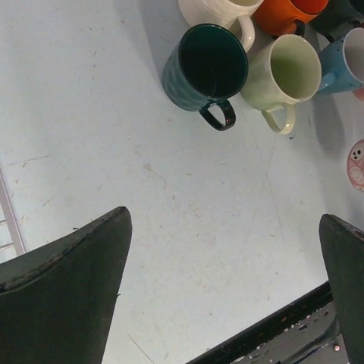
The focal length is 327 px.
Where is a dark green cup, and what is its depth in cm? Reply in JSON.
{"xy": [206, 68], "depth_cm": 45.8}
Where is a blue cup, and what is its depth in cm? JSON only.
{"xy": [359, 60], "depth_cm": 47.8}
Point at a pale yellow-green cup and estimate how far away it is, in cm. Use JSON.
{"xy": [288, 73], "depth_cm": 48.1}
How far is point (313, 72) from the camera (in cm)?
44.8
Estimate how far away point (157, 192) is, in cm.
42.8
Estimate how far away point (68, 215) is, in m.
0.378
